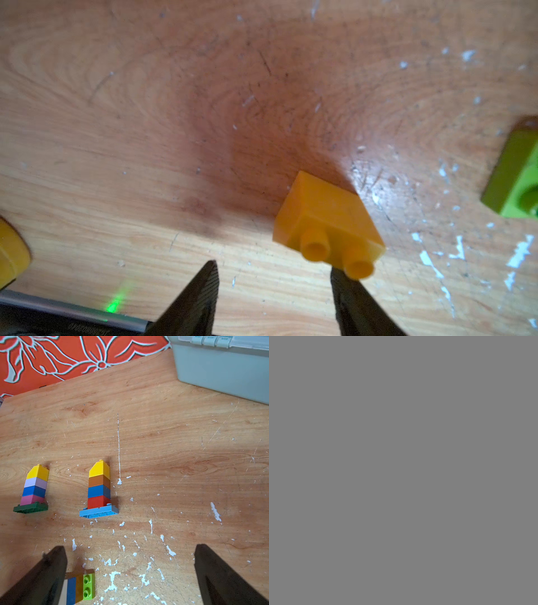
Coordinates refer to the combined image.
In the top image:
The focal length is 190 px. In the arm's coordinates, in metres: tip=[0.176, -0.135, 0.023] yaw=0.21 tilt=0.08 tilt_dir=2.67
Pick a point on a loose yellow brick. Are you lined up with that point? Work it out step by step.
Loose yellow brick: pixel (326, 215)
Spot straight below the gripper: (272, 248)
Offset right in the image: about 0.021 m
Offset up in the image: about 0.042 m
Image right, in the arm's axes = (cos(yaw), sin(yaw)) = (cos(0.21), sin(0.21)) = (0.978, 0.208)
Image up, in the arm's axes = (-sin(yaw), cos(yaw)) = (-0.208, 0.978)
Move = offset right * image right + offset up * image up = 0.021 * (0.978, 0.208) + 0.042 * (-0.208, 0.978) = (0.012, 0.045) m
New position = tip + move = (0.176, -0.135) + (0.012, 0.045) = (0.188, -0.090) m
Distance to move = sqrt(0.012^2 + 0.045^2) = 0.047 m
Lined up (within 0.02 m)? 0.047 >= 0.02, so no
